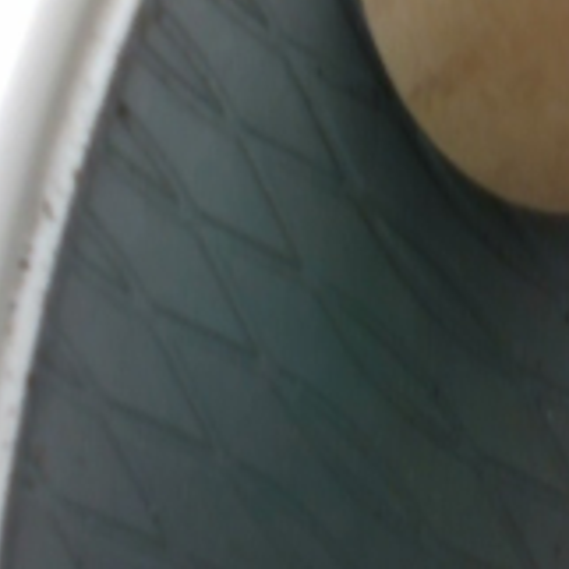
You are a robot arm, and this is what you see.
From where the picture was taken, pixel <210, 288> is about 117 mm away.
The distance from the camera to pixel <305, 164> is 118 mm.
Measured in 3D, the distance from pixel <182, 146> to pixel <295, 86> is 16 mm.
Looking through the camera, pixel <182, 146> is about 117 mm away.
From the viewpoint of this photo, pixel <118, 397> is 114 mm away.
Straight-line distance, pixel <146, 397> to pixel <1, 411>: 18 mm.
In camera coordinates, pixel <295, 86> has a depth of 118 mm.
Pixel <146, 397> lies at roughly 115 mm from the camera.
